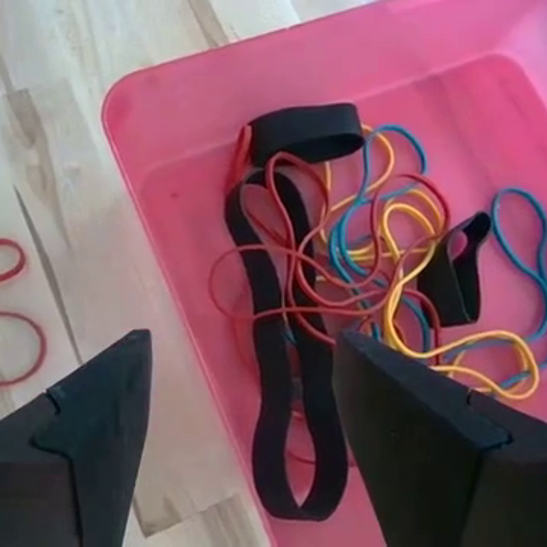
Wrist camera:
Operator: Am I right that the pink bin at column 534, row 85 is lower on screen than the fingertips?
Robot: No.
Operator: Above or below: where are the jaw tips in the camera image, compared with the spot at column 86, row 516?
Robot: In the camera image, the jaw tips are above the spot at column 86, row 516.
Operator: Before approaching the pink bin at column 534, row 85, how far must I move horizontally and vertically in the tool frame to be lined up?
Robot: Move the gripper 17.9 centimeters to the right and 5.8 centimeters up.
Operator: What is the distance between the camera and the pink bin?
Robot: It's about 28.2 centimeters away.
